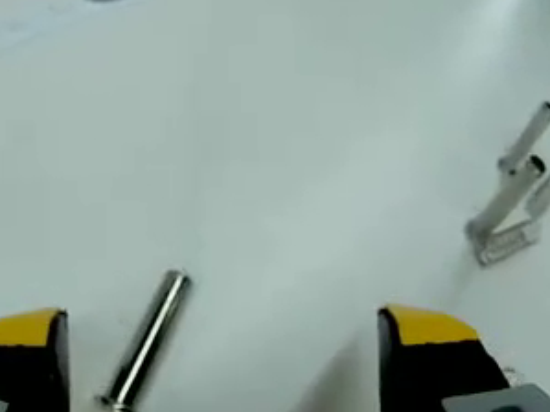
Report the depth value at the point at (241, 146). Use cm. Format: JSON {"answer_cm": 20.3}
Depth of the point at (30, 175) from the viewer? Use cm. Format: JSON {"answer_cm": 16.0}
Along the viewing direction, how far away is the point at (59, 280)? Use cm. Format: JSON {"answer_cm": 13.7}
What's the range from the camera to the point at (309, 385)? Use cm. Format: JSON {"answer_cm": 13.8}
